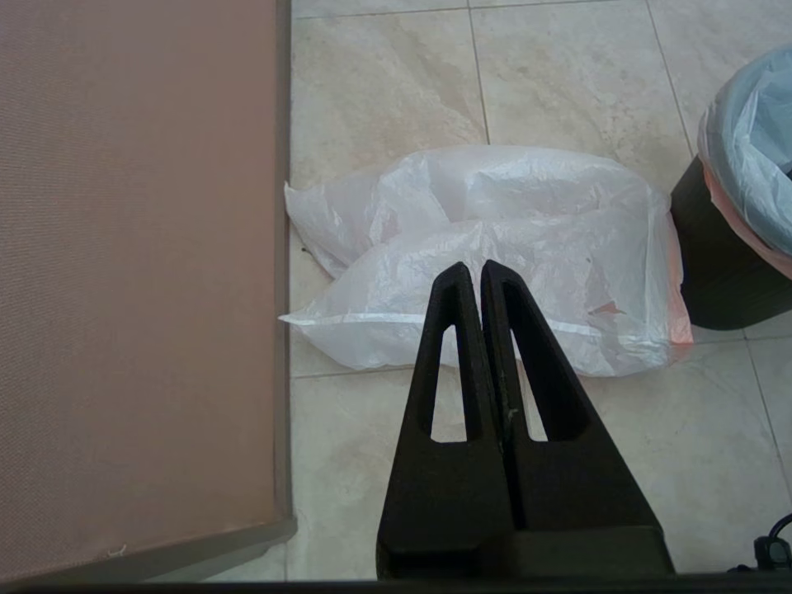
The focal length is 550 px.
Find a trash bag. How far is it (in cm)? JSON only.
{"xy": [550, 211], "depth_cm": 68.4}
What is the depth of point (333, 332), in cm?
60.8
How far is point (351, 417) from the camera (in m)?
0.678
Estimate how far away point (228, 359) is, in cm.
53.4
